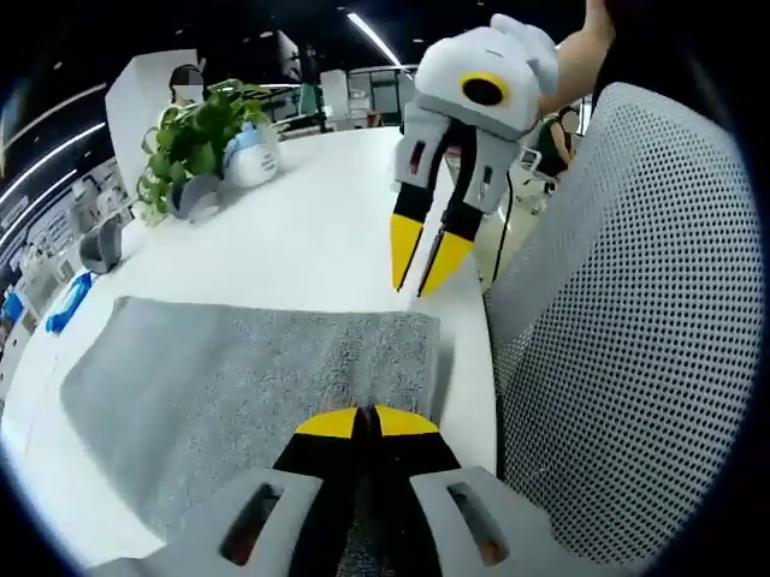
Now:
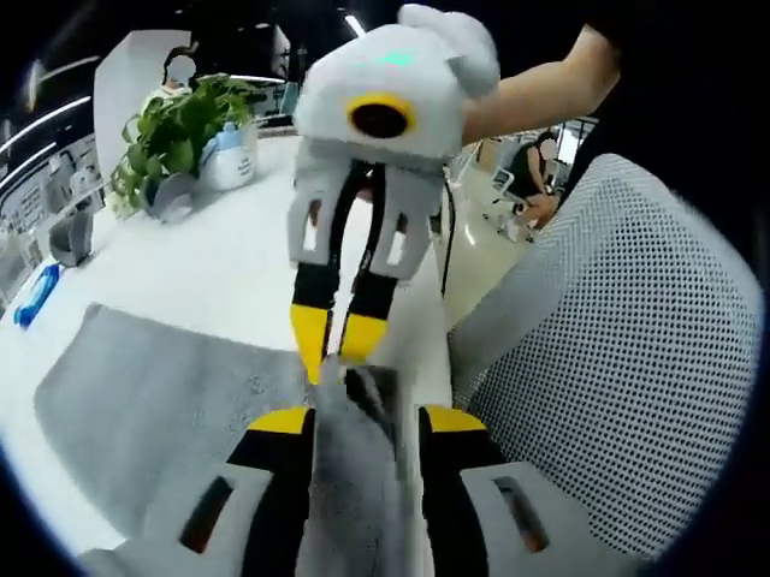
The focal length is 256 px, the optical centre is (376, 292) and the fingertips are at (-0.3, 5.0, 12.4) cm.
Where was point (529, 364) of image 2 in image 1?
[569, 316]
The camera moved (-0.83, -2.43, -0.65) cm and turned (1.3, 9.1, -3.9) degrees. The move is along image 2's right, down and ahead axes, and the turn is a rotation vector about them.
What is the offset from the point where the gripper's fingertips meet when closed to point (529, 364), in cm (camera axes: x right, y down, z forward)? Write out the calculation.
Same point in image 1: (569, 316)
Lens distortion: too large to triangulate
Depth ≈ 14.5 cm
Right of the camera ≈ 10.4 cm
Down from the camera ≈ 4.9 cm
From the fingertips = (right, down, depth) - fingertips = (10.4, 4.9, 14.5) - (-0.3, 5.0, 12.4) = (10.7, -0.1, 2.1) cm
Between the fingers? no
